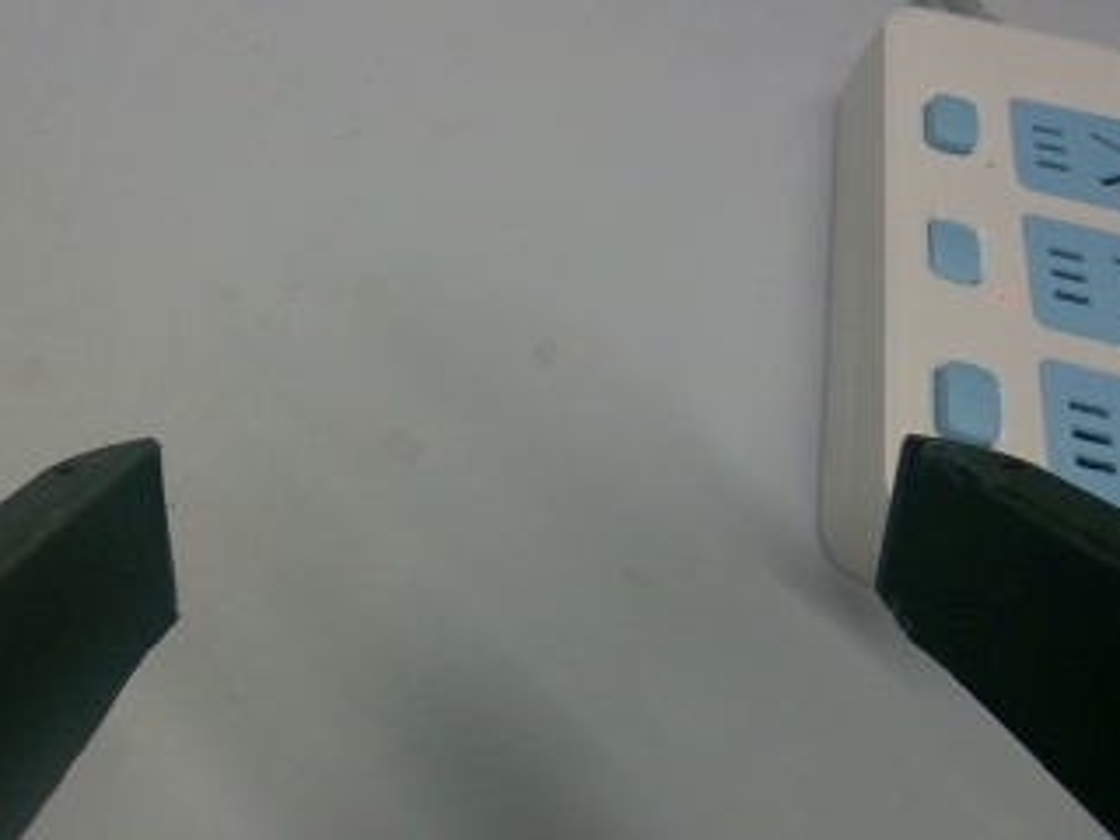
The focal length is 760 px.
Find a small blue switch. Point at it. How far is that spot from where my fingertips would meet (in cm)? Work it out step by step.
Where the fingertips would meet: at (517, 463), depth ~ 11.2 cm
Small blue switch: at (967, 386), depth ~ 15.2 cm
Forward = object depth - fingertip depth = 15.2 - 11.2 = 4.0 cm
Right of the fingertips ~ 9.4 cm
Down from the fingertips ~ -1.3 cm
Total distance = sqrt(forward**2 + right**2 + down**2) = sqrt(4.0**2 + 9.4**2 + (-1.3)**2) = 10.3 cm
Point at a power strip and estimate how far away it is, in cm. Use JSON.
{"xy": [1013, 302], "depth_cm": 16.6}
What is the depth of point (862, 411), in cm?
16.2
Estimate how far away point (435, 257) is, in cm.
19.9
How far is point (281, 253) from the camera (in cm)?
19.7
